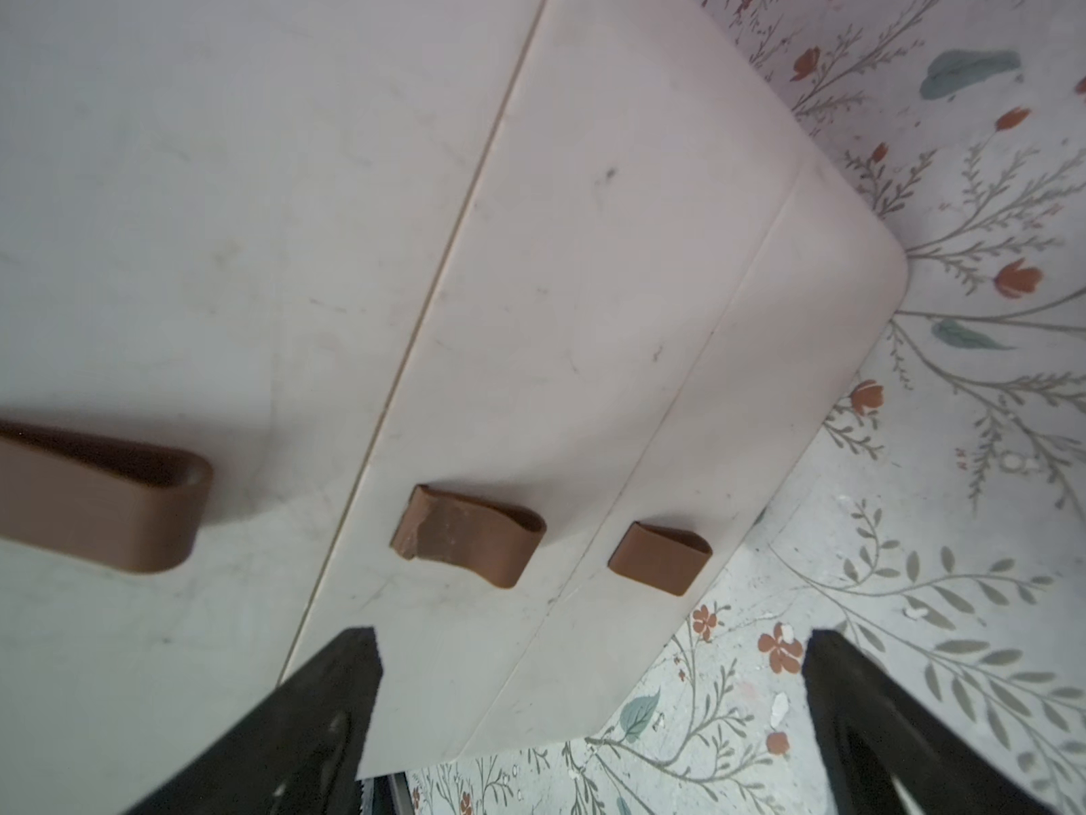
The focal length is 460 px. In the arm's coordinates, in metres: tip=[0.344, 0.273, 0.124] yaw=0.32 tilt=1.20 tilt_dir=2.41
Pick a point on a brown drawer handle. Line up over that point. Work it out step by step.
Brown drawer handle: pixel (100, 499)
Where the gripper would land: (846, 660)
Error right in the picture ≈ -0.032 m
Error up in the picture ≈ 0.023 m
Picture right, in the arm's axes = (cos(yaw), sin(yaw)) = (cos(0.32), sin(0.32)) = (0.949, 0.315)
Picture up, in the arm's axes = (-sin(yaw), cos(yaw)) = (-0.315, 0.949)
Move = error right × picture right + error up × picture up = -0.032 × (0.949, 0.315) + 0.023 × (-0.315, 0.949) = (-0.038, 0.012) m
Target = tip + move = (0.344, 0.273) + (-0.038, 0.012) = (0.306, 0.285) m
Length of the move = √((-0.038)² + 0.012²) = 0.040 m
Lined up before moving (within 0.02 m)? 0.040 ≥ 0.02, so no
